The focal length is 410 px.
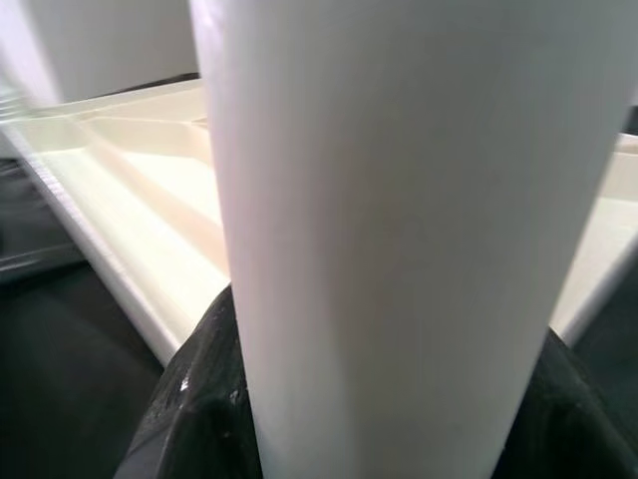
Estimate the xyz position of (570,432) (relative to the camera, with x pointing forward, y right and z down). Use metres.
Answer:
(0.057, 0.036, 0.029)

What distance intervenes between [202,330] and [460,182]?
46 mm

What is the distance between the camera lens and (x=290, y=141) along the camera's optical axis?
0.050 meters

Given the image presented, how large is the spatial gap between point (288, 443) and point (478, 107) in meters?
0.053

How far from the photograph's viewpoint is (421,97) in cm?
4.4

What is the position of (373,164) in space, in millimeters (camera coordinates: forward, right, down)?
(48, 6, -8)

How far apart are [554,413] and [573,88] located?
1.76 inches

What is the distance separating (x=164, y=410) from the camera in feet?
0.188

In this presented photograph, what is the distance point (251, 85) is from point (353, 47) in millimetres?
14

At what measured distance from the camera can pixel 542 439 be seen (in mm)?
59

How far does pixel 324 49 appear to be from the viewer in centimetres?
4.3

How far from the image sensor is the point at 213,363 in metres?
0.060

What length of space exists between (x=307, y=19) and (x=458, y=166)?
0.91 inches

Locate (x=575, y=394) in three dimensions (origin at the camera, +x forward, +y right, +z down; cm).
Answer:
(5.7, 3.7, 2.3)

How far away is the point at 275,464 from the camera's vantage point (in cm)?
6.2

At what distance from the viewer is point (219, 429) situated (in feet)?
0.189

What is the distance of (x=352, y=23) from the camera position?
4.1 centimetres
